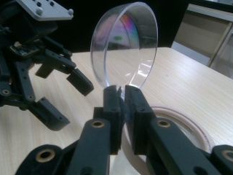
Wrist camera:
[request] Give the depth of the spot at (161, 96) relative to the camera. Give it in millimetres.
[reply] 357 millimetres, roughly.
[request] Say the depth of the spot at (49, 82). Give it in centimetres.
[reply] 32.7 centimetres.
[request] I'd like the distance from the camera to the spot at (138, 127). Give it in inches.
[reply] I'd estimate 3.0 inches.
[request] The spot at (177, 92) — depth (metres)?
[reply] The spot at (177, 92) sits about 0.383 metres away.
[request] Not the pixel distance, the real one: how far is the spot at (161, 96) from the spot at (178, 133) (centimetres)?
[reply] My estimate is 30.2 centimetres.
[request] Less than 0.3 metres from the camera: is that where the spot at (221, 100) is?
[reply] no
